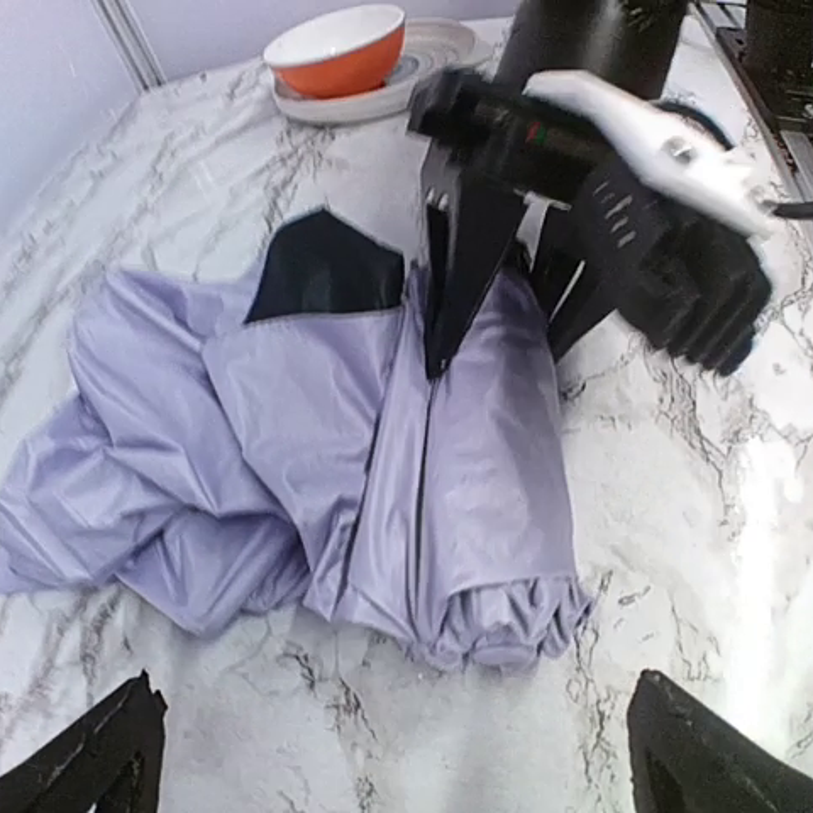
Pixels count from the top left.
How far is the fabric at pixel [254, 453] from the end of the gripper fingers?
10.6 cm
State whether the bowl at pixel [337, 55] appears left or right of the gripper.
left
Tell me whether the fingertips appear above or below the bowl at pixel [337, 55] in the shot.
below
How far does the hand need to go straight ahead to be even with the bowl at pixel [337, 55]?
36.5 cm
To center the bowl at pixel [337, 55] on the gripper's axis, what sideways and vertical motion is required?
3.9 cm to the left, 17.6 cm up
